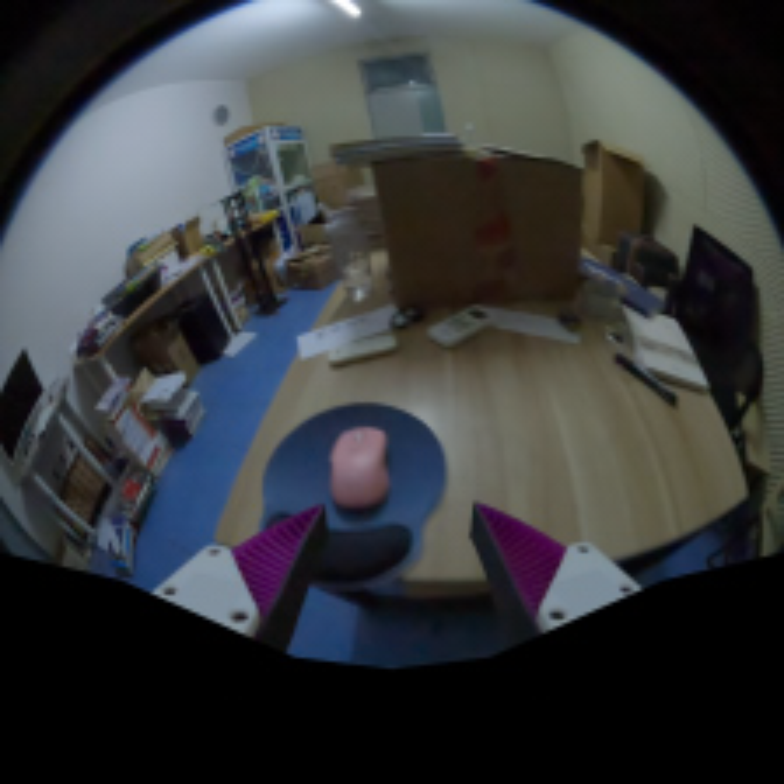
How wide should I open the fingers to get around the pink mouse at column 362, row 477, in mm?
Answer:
56 mm
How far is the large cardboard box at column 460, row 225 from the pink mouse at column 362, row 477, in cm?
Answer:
45.3 cm
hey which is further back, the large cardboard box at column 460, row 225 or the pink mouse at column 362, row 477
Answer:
The large cardboard box
